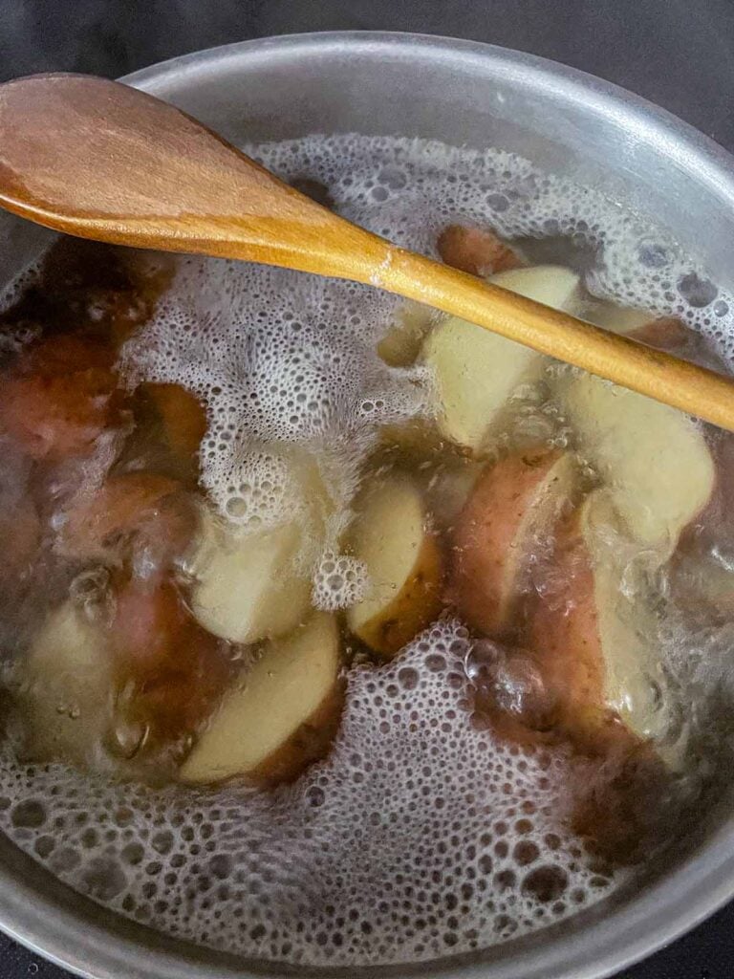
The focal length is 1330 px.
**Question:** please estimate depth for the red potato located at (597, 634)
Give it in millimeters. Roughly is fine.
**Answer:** 312 mm

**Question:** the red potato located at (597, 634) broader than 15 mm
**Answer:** Yes

